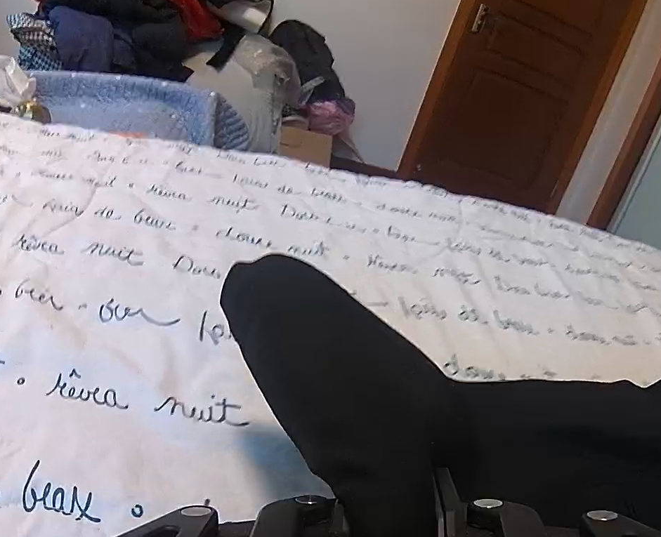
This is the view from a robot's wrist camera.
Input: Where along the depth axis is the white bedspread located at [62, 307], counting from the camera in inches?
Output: ~11.1 in
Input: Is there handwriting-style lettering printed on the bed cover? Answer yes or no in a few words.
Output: Yes, there is.
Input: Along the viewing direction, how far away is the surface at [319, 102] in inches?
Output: ~78.8 in
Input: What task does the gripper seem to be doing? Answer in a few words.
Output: Handling a black sock
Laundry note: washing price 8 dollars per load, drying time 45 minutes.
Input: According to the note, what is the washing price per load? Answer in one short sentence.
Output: The washing price is 8 dollars per load.
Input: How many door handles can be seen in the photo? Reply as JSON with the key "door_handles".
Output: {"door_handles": 1}
